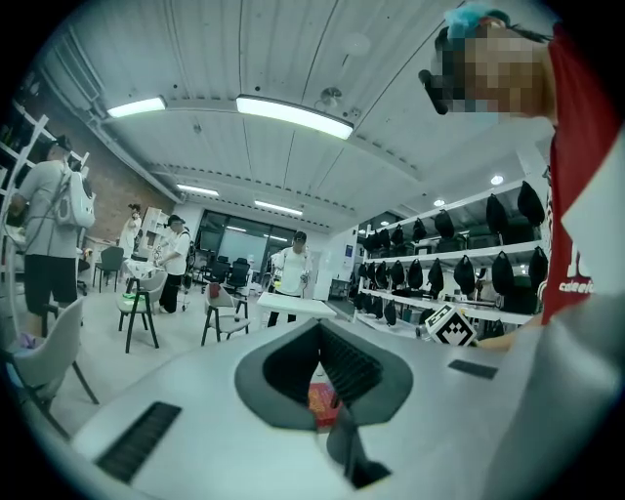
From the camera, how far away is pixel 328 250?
16.094 feet

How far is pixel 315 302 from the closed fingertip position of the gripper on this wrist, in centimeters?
192.1

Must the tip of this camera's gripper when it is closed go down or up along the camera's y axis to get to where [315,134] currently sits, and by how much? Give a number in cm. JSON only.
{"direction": "up", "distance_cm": 159.7}

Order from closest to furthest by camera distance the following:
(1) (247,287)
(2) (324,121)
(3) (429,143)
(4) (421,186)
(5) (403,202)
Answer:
(2) (324,121) < (3) (429,143) < (4) (421,186) < (5) (403,202) < (1) (247,287)

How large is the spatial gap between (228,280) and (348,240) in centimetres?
399.0

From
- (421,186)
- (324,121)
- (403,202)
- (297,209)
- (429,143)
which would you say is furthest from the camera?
(297,209)

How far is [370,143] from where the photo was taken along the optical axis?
1.663 metres

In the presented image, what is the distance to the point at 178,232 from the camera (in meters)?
1.801

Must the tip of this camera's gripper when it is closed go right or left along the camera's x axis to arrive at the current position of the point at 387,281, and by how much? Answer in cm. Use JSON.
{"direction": "right", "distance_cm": 83.9}

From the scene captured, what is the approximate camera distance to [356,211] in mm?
3693

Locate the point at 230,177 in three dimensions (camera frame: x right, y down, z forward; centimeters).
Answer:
(-195.9, -164.1, 295.1)

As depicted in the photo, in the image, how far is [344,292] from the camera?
16.105 ft

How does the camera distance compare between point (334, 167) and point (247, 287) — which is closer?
point (334, 167)

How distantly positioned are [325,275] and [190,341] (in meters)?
3.976

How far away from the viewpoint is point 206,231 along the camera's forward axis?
4277 millimetres

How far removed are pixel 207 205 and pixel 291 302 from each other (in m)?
4.736

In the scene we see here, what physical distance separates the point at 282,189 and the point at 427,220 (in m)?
2.960

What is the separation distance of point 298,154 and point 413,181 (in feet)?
6.090

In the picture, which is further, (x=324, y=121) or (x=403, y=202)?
(x=403, y=202)

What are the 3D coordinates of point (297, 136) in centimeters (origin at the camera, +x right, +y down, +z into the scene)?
(-25.7, -157.8, 178.0)

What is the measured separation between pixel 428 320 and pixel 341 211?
3.589 meters

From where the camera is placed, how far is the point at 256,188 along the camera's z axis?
311.6 cm

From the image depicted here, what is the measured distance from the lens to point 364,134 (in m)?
1.557

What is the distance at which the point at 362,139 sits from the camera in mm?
1636

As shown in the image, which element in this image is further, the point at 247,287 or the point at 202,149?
the point at 247,287

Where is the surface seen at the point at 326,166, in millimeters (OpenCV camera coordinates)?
(189, -1398, 2335)

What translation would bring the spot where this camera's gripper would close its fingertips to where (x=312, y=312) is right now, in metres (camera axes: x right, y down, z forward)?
(-0.044, 0.605, 1.307)
